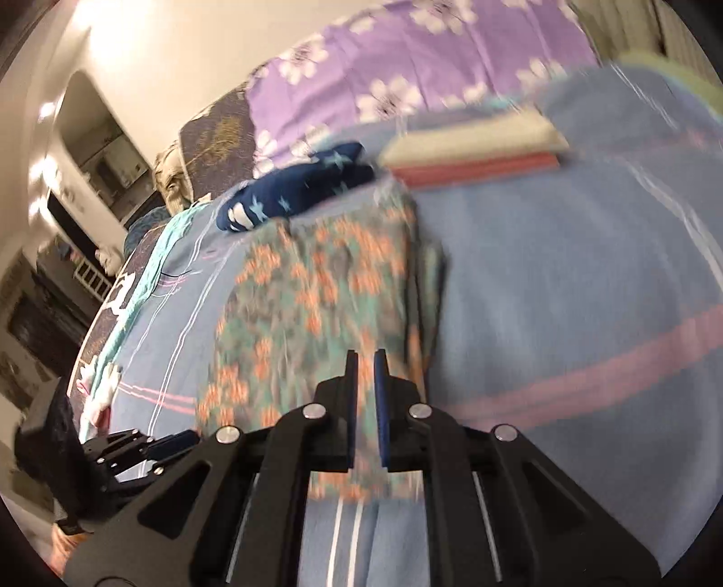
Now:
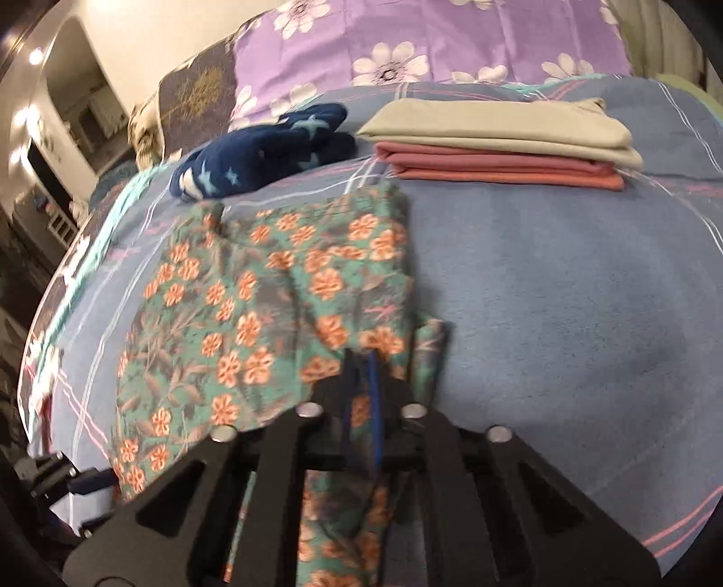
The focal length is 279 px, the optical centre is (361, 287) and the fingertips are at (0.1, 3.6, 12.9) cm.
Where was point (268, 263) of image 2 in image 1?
[334, 246]
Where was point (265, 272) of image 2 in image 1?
[334, 251]
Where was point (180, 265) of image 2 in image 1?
[264, 260]
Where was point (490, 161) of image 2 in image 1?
[474, 168]
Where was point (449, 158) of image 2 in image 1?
[445, 171]
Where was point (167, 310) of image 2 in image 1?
[259, 287]
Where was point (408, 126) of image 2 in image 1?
[411, 156]
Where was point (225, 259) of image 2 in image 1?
[301, 250]
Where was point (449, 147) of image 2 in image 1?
[444, 164]
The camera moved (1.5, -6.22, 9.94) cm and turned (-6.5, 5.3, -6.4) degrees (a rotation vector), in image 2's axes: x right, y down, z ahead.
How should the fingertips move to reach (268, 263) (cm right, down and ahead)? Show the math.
In image 1: (334, 246)
Lens distortion: small
Without the rotation = (334, 246) rotated by (6.5, -5.3, 6.4) degrees = (313, 208)
Disparity in y = 208 - 263 = -55 px
Pixels from centre = 208 - 287 = -79 px
Depth = (focal length · move down - pixels from centre · move ahead) / disparity = (279 · (-6.22) - (-79) · 9.94) / (-55) = (-1735.38 - (-785.26)) / (-55) = -950.12 / (-55) = 17.3 cm
Right of the camera ≈ -6.0 cm
Down from the camera ≈ -1.6 cm
Offset = (right, down, depth) - fingertips = (-6.0, -1.6, 17.3) - (0.1, 3.6, 12.9) = (-6.1, -5.2, 4.4) cm
Would the fingertips close on that exact spot? no
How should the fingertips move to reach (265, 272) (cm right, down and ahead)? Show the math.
In image 1: (334, 251)
Lens distortion: small
Without the rotation = (334, 251) rotated by (6.5, -5.3, 6.4) degrees = (313, 213)
Disparity in y = 213 - 272 = -59 px
Pixels from centre = 213 - 287 = -74 px
Depth = (focal length · move down - pixels from centre · move ahead) / disparity = (279 · (-6.22) - (-74) · 9.94) / (-59) = (-1735.38 - (-735.56)) / (-59) = -999.82 / (-59) = 16.9 cm
Right of the camera ≈ -6.0 cm
Down from the camera ≈ -0.9 cm
Offset = (right, down, depth) - fingertips = (-6.0, -0.9, 16.9) - (0.1, 3.6, 12.9) = (-6.1, -4.5, 4.0) cm
Would the fingertips close on that exact spot? no
